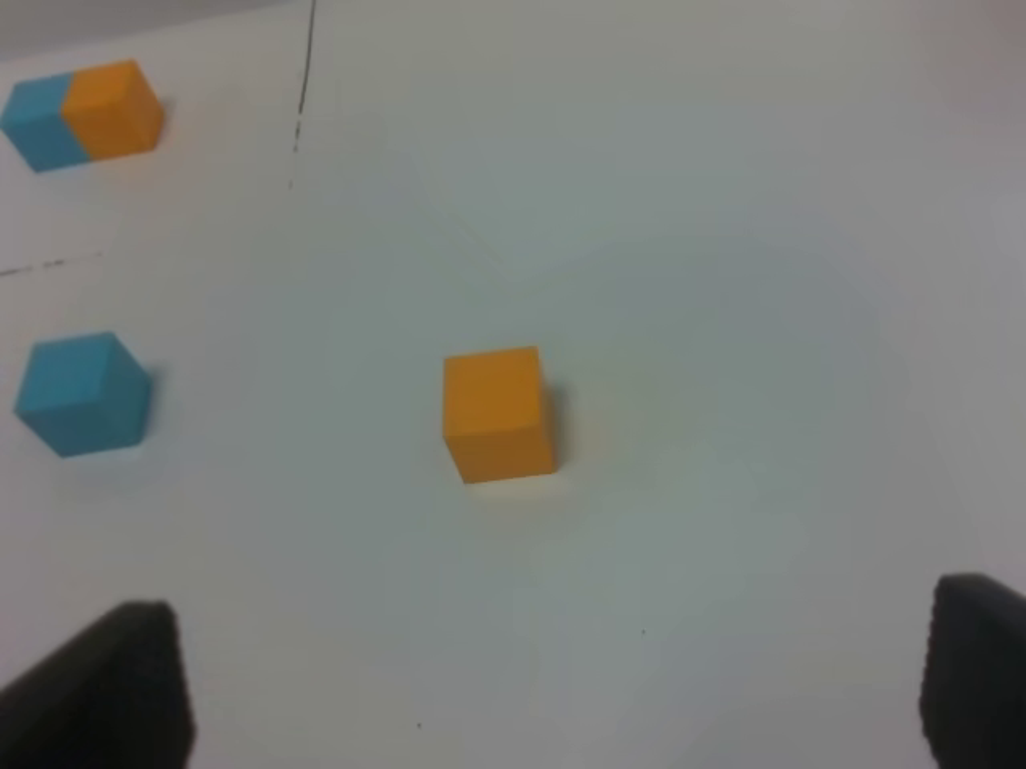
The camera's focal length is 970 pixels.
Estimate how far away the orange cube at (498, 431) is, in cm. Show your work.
Physical size ≈ 4.6 cm
Edges: (488, 353), (504, 477)
Apparent size = √((504 − 488)² + (477 − 353)²) = 125 px
Distance from the camera = focal length × physical size ÷ apparent size = 970 × 4.6 ÷ 125 = 35.7 cm
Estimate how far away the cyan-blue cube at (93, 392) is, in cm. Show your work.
Physical size ≈ 5.1 cm
Edges: (17, 405), (150, 384)
Apparent size = √((150 − 17)² + (405 − 384)²) = 135 px
Distance from the camera = focal length × physical size ÷ apparent size = 970 × 5.1 ÷ 135 = 36.6 cm
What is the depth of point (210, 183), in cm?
48.2
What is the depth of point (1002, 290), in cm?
38.2
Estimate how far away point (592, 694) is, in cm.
30.5
